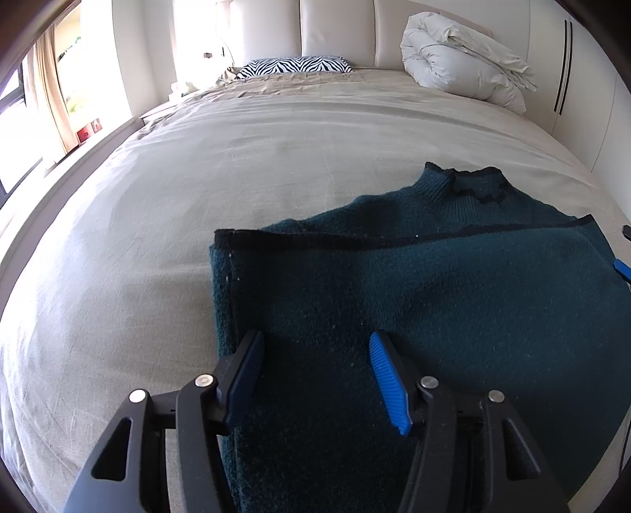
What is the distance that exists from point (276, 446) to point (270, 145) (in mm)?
296

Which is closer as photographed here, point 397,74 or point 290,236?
point 290,236

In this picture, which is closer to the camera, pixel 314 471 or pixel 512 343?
pixel 314 471

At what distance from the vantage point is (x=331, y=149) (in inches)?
9.92

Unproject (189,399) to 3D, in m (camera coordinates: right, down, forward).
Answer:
(-0.039, 0.040, 0.060)

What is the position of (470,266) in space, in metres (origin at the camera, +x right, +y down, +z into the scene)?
(0.094, -0.004, 0.125)

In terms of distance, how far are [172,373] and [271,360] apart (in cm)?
5.4

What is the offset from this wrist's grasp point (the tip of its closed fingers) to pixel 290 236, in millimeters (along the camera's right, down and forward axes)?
(-14, -55, 1)

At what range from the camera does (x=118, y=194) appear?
22.0cm

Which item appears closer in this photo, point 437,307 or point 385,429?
point 385,429

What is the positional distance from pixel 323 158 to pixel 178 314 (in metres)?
0.205

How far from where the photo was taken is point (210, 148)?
275mm

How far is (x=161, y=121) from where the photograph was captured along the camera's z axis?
18.62 inches

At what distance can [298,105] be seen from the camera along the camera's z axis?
40.3 cm

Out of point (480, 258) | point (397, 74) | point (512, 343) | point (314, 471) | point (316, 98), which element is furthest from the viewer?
point (397, 74)

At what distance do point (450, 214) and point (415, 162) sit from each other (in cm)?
10.6

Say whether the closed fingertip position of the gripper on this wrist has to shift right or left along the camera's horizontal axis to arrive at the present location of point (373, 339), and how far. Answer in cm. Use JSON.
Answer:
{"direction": "right", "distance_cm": 2.6}

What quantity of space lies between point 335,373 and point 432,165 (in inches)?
8.58

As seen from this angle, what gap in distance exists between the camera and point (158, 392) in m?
0.091

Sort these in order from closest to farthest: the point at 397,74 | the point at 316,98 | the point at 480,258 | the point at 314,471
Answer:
1. the point at 314,471
2. the point at 480,258
3. the point at 316,98
4. the point at 397,74

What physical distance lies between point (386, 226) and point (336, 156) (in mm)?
132

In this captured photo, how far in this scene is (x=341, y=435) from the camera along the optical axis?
0.082 meters

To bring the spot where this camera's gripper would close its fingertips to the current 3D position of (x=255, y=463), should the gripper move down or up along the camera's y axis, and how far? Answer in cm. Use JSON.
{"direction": "down", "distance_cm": 4.3}

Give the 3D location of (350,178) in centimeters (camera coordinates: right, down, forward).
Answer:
(3.2, -8.7, 21.0)

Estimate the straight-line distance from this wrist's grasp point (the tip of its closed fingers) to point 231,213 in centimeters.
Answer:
11.6

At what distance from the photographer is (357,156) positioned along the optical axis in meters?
0.240

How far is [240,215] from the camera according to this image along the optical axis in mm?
177
